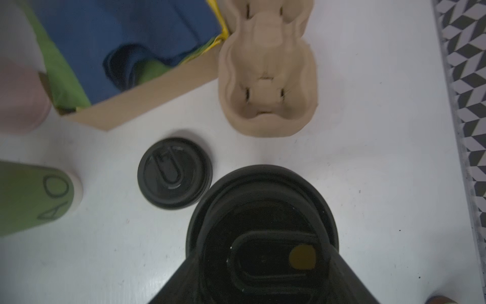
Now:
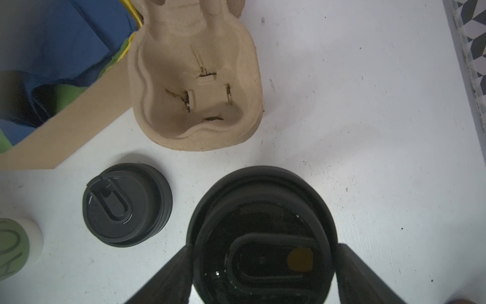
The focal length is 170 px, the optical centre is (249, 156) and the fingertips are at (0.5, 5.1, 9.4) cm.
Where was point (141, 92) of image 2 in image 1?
[227, 80]
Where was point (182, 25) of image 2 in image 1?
[264, 38]
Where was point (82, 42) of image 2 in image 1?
[177, 32]
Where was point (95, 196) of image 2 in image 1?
[154, 160]
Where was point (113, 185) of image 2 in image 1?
[172, 153]
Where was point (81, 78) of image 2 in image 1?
[169, 60]
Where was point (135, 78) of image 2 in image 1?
[224, 69]
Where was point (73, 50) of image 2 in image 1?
[170, 37]
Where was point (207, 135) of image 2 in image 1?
[274, 122]
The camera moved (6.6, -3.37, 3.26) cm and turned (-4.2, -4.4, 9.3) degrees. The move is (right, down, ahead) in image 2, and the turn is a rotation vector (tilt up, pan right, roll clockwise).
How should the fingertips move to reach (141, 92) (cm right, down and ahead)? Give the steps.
Match in image 1: (227, 80)
Lens distortion: small
With the camera's turn undone = (227, 80) rotated by (4.2, 4.4, -9.3) degrees = (226, 69)
Disparity in x = 226 - 141 = 85 px
Pixels from centre = 226 - 249 = -23 px
Depth = (focal length * move right - pixels from centre * move ahead) / disparity = (170 * 6.6 - (-23) * 3.26) / 85 = (1122 - (-74.98)) / 85 = 1196.98 / 85 = 14.1 cm
Right of the camera ≈ -9.0 cm
Down from the camera ≈ -5.0 cm
From the fingertips = (right, down, depth) - fingertips = (-9.0, -5.0, 14.1) - (0.5, 5.1, 9.4) = (-9.5, -10.1, 4.7) cm
Would the fingertips close on that exact spot? no
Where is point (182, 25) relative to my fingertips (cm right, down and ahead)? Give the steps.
Match in image 1: (264, 38)
Lens distortion: small
With the camera's turn undone = (264, 38) rotated by (4.2, 4.4, -9.3) degrees = (257, 16)
Disparity in x = 257 - 182 = 75 px
Pixels from centre = 257 - 249 = 8 px
Depth = (focal length * move right - pixels from centre * move ahead) / disparity = (170 * 6.6 - 8 * 3.26) / 75 = (1122 - 26.08) / 75 = 1095.92 / 75 = 14.6 cm
Right of the camera ≈ -5.7 cm
Down from the camera ≈ -10.5 cm
From the fingertips = (right, down, depth) - fingertips = (-5.7, -10.5, 14.6) - (0.5, 5.1, 9.4) = (-6.2, -15.6, 5.2) cm
Would the fingertips close on that exact spot? no
